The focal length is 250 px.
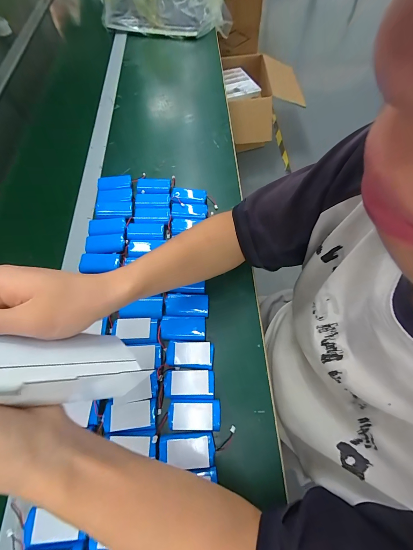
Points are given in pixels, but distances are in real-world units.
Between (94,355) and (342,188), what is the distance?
285 mm

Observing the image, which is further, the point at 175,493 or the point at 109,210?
the point at 109,210

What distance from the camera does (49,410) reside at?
19.2 cm

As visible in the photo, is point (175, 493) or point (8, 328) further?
point (175, 493)

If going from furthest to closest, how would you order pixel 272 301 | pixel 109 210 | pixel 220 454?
pixel 272 301 → pixel 109 210 → pixel 220 454

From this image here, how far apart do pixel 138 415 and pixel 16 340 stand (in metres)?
0.199

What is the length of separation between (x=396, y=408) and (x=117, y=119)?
746 millimetres

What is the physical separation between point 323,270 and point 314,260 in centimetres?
1.7

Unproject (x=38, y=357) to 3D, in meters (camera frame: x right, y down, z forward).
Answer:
(-0.124, 0.061, 0.188)

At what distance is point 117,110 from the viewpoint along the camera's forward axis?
0.645 metres

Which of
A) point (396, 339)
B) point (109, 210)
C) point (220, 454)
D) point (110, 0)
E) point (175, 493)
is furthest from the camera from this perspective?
point (110, 0)

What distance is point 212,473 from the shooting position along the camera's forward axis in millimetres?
308

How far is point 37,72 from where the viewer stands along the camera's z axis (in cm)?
85.1

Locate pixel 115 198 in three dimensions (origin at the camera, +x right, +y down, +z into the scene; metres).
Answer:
(-0.176, -0.148, 0.496)

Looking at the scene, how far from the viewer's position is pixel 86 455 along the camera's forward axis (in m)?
0.190

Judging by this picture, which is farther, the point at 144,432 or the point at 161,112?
the point at 161,112

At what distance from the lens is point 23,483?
0.158 m

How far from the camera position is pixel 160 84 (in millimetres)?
715

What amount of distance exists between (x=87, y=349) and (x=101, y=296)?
0.047m

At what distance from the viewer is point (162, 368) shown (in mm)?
363

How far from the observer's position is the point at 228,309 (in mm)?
417

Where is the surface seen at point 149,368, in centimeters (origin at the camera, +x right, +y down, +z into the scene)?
(-8.0, 13.1, 35.7)

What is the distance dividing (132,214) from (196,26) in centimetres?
74.3
